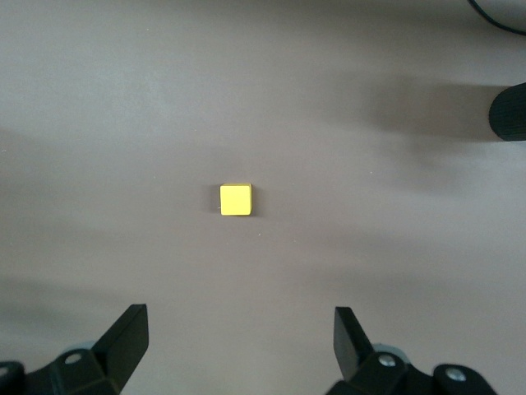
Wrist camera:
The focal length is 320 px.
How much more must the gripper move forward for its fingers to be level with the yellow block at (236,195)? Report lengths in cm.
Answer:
37.4 cm
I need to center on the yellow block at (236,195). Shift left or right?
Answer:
left
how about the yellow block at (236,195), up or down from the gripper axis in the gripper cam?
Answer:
up
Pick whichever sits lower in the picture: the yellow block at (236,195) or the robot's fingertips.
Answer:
the robot's fingertips
